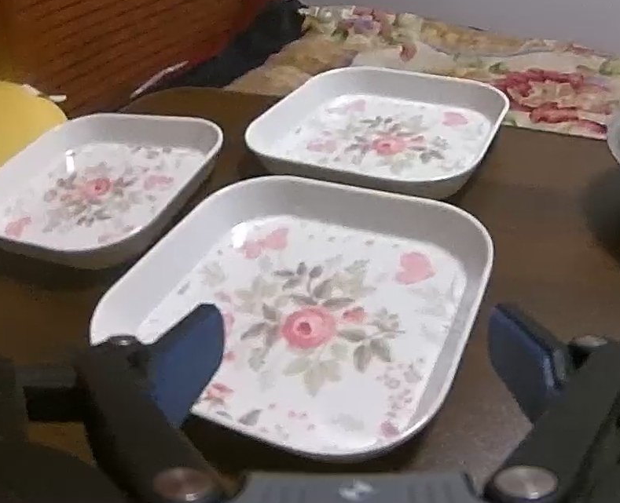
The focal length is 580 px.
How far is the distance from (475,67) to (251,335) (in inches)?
40.90

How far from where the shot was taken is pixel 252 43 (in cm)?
113.8

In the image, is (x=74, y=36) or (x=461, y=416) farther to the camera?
(x=74, y=36)

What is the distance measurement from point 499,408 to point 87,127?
0.323m

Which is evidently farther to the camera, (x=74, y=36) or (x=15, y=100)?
(x=74, y=36)

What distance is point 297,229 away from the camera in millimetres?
275

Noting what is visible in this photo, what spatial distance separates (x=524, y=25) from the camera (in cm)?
181.3

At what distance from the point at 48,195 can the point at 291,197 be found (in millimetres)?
162

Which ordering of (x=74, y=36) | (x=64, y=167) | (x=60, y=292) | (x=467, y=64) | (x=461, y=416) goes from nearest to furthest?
(x=461, y=416) < (x=60, y=292) < (x=64, y=167) < (x=74, y=36) < (x=467, y=64)

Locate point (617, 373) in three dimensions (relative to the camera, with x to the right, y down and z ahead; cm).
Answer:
(4.6, 2.0, 7.9)

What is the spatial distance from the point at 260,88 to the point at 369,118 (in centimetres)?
67.3

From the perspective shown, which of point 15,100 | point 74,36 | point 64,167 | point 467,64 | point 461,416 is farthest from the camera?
point 467,64

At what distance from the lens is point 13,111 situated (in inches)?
25.06

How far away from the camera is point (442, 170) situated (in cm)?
31.4

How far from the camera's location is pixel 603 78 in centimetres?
103.2

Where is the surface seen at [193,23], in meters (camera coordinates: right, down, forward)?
(-0.243, -0.454, 1.100)

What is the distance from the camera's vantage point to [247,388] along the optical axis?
8.02 inches

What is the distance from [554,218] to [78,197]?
26.7cm

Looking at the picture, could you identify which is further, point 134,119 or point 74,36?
point 74,36

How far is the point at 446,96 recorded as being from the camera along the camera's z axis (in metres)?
0.379

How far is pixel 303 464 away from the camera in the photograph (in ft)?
0.588

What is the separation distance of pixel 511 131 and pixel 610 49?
68.27 inches

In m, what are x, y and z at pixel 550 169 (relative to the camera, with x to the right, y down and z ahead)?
(0.138, -0.045, 0.312)
